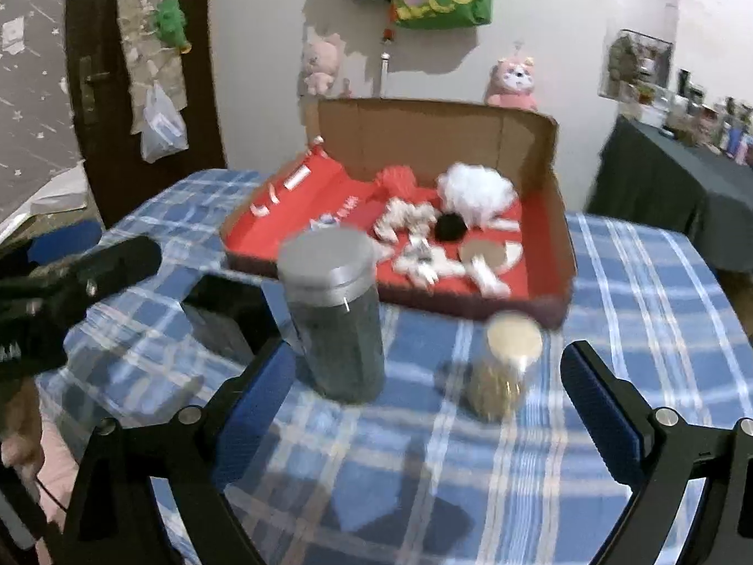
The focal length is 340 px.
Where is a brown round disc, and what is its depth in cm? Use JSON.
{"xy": [467, 247], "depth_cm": 39.4}
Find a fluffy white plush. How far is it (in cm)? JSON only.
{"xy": [476, 193], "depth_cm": 41.7}
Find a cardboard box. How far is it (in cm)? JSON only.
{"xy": [368, 135], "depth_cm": 50.2}
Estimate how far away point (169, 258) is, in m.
0.366
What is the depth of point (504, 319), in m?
0.214
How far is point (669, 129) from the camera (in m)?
0.946
